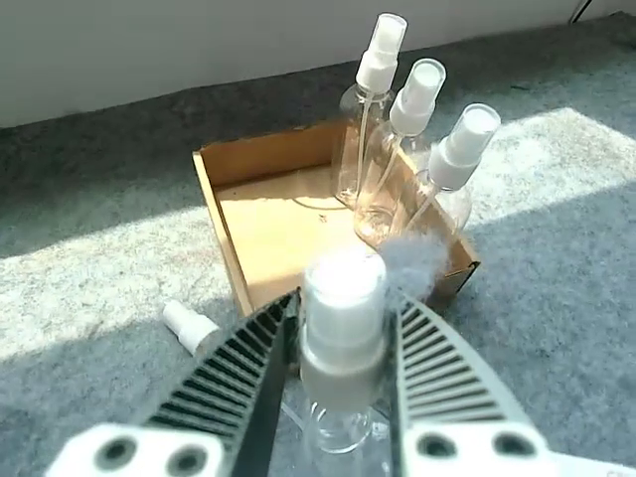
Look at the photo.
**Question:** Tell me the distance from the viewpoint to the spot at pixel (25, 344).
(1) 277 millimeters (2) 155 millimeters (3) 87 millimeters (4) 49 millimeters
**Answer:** 1

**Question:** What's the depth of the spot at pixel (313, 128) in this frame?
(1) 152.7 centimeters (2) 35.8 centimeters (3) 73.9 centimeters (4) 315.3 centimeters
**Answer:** 2

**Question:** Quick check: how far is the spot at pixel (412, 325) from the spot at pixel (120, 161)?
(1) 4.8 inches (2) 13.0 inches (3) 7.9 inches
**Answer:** 2

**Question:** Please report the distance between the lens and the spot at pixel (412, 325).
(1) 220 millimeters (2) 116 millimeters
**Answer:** 2

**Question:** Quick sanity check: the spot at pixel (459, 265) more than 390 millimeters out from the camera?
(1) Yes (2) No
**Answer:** 2

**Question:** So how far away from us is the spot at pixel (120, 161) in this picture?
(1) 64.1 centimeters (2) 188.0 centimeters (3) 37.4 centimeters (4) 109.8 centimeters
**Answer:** 3

